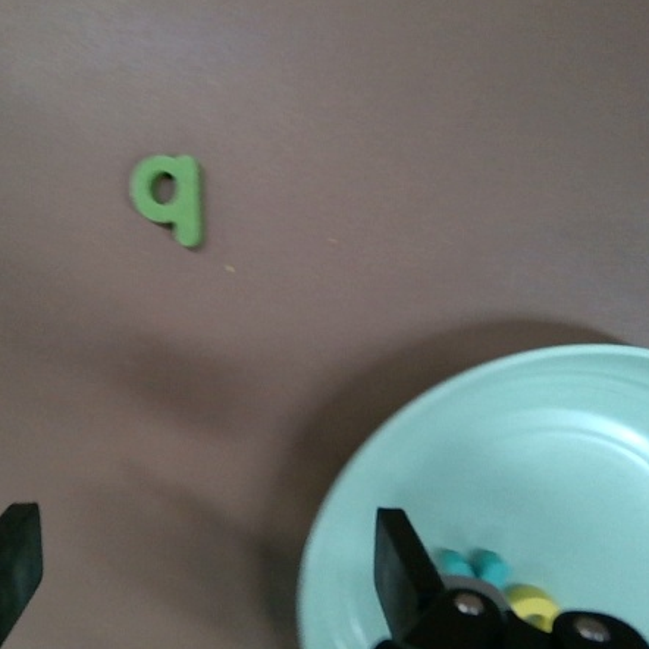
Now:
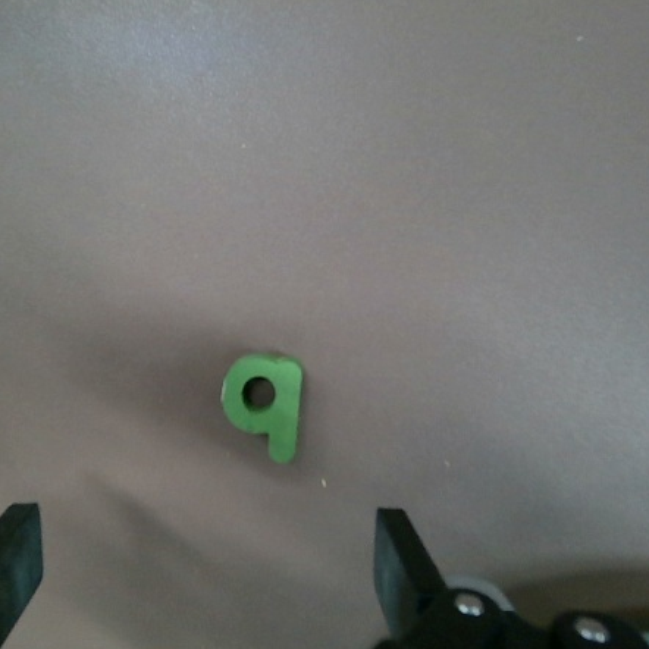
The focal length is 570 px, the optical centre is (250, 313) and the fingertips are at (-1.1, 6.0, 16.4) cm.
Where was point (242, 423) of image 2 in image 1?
[151, 214]
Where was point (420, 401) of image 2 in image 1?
[301, 185]
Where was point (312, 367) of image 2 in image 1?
[207, 163]
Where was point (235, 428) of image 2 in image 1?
[146, 219]
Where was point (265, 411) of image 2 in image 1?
[170, 201]
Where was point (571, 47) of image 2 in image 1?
out of view
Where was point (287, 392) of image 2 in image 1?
[186, 182]
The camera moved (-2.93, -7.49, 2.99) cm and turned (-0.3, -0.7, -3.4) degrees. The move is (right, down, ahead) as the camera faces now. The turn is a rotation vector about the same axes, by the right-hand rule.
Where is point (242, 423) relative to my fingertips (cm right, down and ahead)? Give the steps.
In image 1: (151, 214)
Lens distortion: small
With the camera's turn undone = (151, 214) rotated by (0.3, 0.7, 3.4) degrees = (164, 206)
Parallax in y = 206 - 423 = -217 px
Pixels from centre = 206 - 313 = -107 px
Depth = (focal length × move down - pixels from centre × move ahead) / parallax = (570 × (-7.49) - (-107) × 2.99) / (-217) = (-4269.3 - (-319.93)) / (-217) = -3949.37 / (-217) = 18.2 cm
Right of the camera = (x - centre x) × depth / focal length = (242 - 250) × 18.2 / 570 = -0.3 cm
Down from the camera = (y - centre y) × depth / focal length = (423 - 313) × 18.2 / 570 = 3.5 cm
Offset = (right, down, depth) - fingertips = (-0.3, 3.5, 18.2) - (-1.1, 6.0, 16.4) = (0.8, -2.5, 1.8) cm
Between the fingers? no
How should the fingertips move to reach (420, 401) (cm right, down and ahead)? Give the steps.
In image 1: (301, 185)
Lens distortion: small
With the camera's turn undone = (301, 185) rotated by (0.3, 0.7, 3.4) degrees = (316, 185)
Parallax in y = 185 - 401 = -216 px
Pixels from centre = 185 - 313 = -128 px
Depth = (focal length × move down - pixels from centre × move ahead) / parallax = (570 × (-7.49) - (-128) × 2.99) / (-216) = (-4269.3 - (-382.72)) / (-216) = -3886.58 / (-216) = 18.0 cm
Right of the camera = (x - centre x) × depth / focal length = (420 - 250) × 18.0 / 570 = 5.4 cm
Down from the camera = (y - centre y) × depth / focal length = (401 - 313) × 18.0 / 570 = 2.8 cm
Offset = (right, down, depth) - fingertips = (5.4, 2.8, 18.0) - (-1.1, 6.0, 16.4) = (6.5, -3.2, 1.6) cm
Between the fingers? no
